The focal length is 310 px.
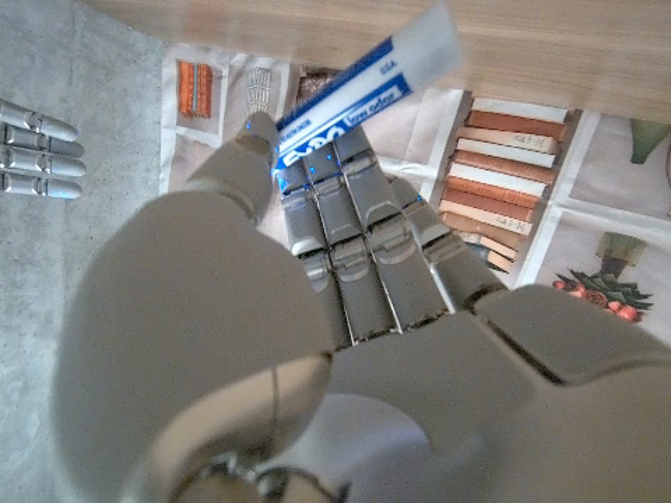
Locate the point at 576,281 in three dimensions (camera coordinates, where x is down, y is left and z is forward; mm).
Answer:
(36, -315, 409)

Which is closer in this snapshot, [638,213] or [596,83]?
[596,83]

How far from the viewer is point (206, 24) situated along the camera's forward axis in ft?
1.77

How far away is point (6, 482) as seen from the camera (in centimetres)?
78.2

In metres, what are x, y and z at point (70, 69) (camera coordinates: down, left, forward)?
(-0.349, 0.552, 0.653)

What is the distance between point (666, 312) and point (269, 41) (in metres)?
0.65

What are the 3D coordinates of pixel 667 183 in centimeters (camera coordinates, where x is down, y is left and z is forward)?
(-7.1, -38.1, 36.3)

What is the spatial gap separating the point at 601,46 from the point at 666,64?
2.08 inches

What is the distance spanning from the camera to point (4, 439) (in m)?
0.75

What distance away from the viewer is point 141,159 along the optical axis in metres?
0.82

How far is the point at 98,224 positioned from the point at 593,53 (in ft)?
3.19

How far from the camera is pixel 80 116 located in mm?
689

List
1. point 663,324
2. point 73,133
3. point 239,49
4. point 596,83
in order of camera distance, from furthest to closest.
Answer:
point 239,49 > point 663,324 > point 596,83 > point 73,133

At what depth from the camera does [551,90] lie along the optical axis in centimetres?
37.3

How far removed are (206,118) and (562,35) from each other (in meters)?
0.71

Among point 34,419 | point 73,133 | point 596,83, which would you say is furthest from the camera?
point 34,419

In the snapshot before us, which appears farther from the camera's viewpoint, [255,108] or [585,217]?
[255,108]

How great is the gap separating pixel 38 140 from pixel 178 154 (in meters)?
0.58

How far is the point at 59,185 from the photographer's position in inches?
11.53

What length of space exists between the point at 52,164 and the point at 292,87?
17.29 inches

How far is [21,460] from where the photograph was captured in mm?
798

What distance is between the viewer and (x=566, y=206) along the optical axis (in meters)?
0.41
